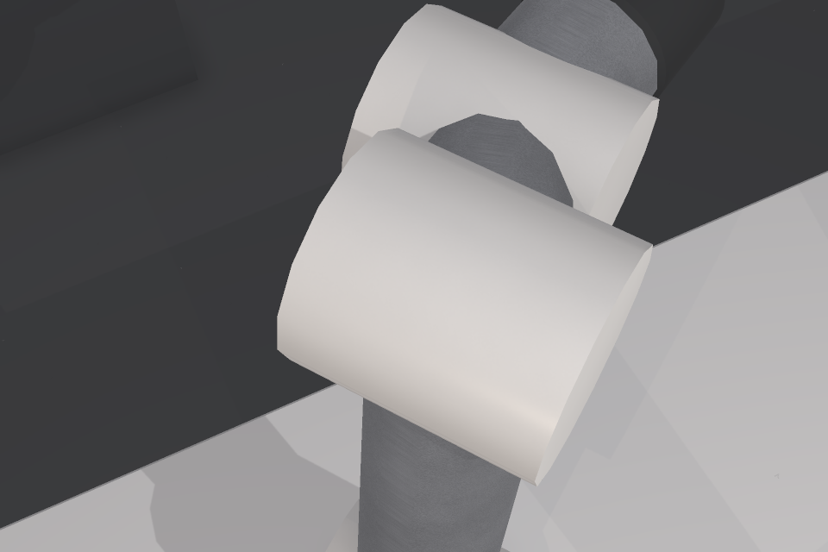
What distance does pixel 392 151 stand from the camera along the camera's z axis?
43.7 centimetres

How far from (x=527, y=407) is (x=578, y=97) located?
142 millimetres

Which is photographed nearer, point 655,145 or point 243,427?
point 243,427

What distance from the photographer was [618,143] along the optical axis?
48.4 cm

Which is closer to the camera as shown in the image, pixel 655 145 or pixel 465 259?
pixel 465 259

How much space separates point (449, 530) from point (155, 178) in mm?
1323

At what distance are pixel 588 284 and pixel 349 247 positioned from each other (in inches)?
3.05

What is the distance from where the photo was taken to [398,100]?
0.500m

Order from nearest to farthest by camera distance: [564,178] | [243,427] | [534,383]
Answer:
[534,383], [564,178], [243,427]

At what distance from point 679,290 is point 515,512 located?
0.685ft

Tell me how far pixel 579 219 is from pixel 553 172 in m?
0.048

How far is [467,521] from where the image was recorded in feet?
1.756

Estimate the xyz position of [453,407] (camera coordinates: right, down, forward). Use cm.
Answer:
(1.3, 4.3, 41.9)

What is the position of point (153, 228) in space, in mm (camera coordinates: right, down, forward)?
(-353, -65, 1751)

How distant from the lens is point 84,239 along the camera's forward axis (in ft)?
5.727

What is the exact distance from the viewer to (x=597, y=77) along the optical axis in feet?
1.667

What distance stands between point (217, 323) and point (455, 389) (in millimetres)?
1300

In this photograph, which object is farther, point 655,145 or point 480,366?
point 655,145

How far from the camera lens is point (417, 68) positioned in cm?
50.1

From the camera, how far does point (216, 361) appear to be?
1.664 m

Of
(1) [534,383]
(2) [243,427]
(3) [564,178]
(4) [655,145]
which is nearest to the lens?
(1) [534,383]

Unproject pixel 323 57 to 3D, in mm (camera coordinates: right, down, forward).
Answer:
(-130, -316, 1869)

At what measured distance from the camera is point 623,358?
929mm
